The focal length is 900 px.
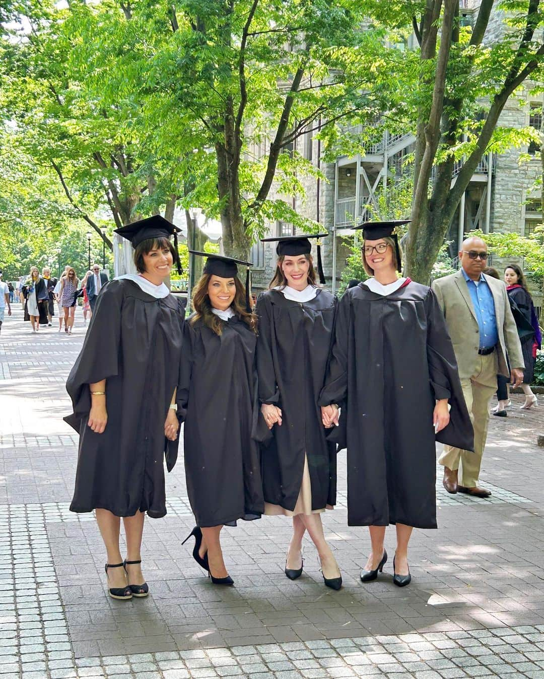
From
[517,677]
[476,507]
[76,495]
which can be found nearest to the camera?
[517,677]

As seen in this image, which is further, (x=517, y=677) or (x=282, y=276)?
(x=282, y=276)

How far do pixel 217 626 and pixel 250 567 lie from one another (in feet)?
3.34

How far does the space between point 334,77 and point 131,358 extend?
46.8ft

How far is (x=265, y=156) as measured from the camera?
19281mm

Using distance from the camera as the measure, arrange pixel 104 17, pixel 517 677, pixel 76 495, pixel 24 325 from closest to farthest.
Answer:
pixel 517 677 → pixel 76 495 → pixel 104 17 → pixel 24 325

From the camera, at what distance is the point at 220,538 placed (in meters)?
6.16

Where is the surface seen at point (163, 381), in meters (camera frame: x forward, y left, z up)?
(4.86, 0.59, -0.23)

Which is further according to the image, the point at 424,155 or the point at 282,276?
the point at 424,155

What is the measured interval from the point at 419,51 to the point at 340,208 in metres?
16.8

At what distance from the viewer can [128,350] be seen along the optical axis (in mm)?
4777

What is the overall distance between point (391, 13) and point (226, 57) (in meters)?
2.62

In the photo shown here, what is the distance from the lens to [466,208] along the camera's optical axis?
90.6 ft

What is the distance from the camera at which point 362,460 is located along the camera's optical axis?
5.07 m

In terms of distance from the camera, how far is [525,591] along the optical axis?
513 centimetres

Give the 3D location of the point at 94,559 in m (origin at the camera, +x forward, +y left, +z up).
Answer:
(5.54, 1.09, -1.36)

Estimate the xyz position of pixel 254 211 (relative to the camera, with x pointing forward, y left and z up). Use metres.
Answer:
(17.16, 0.33, 2.45)

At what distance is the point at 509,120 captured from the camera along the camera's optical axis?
86.6 feet

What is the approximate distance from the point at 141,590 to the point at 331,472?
4.10ft

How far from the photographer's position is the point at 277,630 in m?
4.45

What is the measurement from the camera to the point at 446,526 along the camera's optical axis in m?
6.52

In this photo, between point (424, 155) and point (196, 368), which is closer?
point (196, 368)

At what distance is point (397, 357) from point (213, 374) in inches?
40.9
